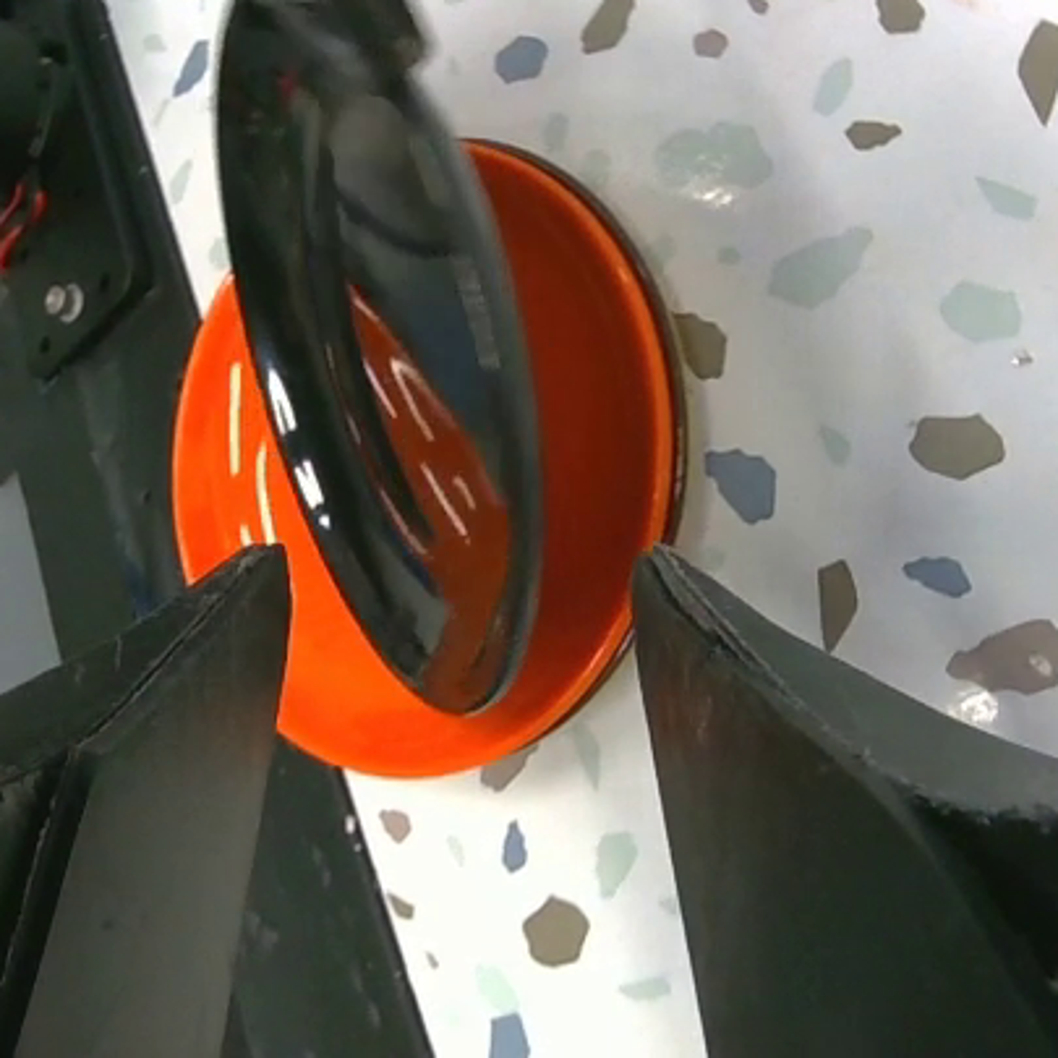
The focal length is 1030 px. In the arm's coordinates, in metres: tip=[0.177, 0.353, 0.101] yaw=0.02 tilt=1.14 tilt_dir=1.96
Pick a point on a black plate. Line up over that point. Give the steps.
Black plate: pixel (377, 176)
Going straight down, the gripper lands at: (517, 571)
Error right in the image ≈ -0.007 m
Error up in the image ≈ 0.058 m
Image right, in the arm's axes = (cos(yaw), sin(yaw)) = (cos(0.02), sin(0.02)) = (1.000, 0.020)
Image up, in the arm's axes = (-sin(yaw), cos(yaw)) = (-0.020, 1.000)
Move = error right * image right + error up * image up = -0.007 * (1.000, 0.020) + 0.058 * (-0.020, 1.000) = (-0.008, 0.058) m
Target = tip + move = (0.177, 0.353) + (-0.008, 0.058) = (0.169, 0.411) m
Length of the move = sqrt((-0.008)^2 + 0.058^2) = 0.059 m
Lined up to begin with (within 0.02 m)? 0.059 >= 0.02, so no
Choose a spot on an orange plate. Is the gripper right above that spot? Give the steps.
Orange plate: pixel (604, 359)
Going straight down, the gripper lands at: (517, 571)
Error right in the image ≈ -0.014 m (as if seen from straight overhead; perspective puts the point's pixel right of the landing spot)
Error up in the image ≈ 0.044 m
Image right, in the arm's axes = (cos(yaw), sin(yaw)) = (cos(0.02), sin(0.02)) = (1.000, 0.020)
Image up, in the arm's axes = (-sin(yaw), cos(yaw)) = (-0.020, 1.000)
Move = error right * image right + error up * image up = -0.014 * (1.000, 0.020) + 0.044 * (-0.020, 1.000) = (-0.015, 0.044) m
Target = tip + move = (0.177, 0.353) + (-0.015, 0.044) = (0.162, 0.397) m
Length of the move = sqrt((-0.015)^2 + 0.044^2) = 0.046 m
Lined up (within 0.02 m)? 0.046 >= 0.02, so no
